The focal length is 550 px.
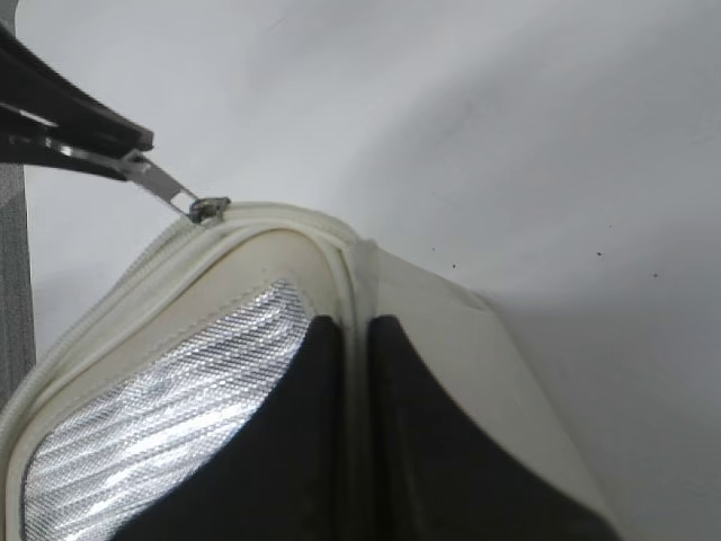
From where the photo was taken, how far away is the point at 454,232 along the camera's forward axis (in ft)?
0.873

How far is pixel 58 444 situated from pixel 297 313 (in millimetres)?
81

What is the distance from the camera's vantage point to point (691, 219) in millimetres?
217

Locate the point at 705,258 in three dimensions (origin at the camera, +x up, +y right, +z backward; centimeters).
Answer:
(-0.3, 13.0, -21.2)

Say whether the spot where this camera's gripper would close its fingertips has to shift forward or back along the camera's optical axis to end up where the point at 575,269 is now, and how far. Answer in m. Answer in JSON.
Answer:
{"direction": "forward", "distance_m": 0.114}

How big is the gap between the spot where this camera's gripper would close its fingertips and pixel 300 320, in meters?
0.016

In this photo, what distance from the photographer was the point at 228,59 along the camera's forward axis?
1.223ft

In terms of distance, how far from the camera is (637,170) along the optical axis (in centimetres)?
23.0

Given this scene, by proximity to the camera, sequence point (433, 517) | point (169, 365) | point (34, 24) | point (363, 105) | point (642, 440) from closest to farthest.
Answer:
point (433, 517) < point (169, 365) < point (642, 440) < point (363, 105) < point (34, 24)

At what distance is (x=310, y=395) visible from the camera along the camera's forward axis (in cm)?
8.7

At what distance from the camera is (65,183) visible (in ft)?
1.439

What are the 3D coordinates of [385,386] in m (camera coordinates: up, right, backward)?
(-0.022, 0.004, -0.090)

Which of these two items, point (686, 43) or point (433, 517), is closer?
point (433, 517)

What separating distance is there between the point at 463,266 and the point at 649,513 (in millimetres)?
120

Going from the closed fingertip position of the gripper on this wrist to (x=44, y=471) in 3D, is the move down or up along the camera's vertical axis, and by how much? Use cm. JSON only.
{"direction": "down", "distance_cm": 3.4}

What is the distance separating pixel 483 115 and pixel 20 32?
490 mm

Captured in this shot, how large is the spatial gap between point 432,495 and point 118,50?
467mm

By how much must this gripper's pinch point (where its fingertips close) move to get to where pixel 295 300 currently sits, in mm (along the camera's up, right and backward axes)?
(14, -14, -4)

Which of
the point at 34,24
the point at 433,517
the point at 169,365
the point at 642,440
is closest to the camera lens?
the point at 433,517

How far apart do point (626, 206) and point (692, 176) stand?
0.084 feet

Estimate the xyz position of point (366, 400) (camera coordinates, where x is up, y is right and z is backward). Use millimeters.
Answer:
(-29, 1, -105)

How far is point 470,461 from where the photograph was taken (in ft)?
0.229

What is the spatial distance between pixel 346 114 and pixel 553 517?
10.95 inches

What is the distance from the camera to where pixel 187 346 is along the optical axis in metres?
0.136

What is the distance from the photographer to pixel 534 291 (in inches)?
9.54

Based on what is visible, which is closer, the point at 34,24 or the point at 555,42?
the point at 555,42
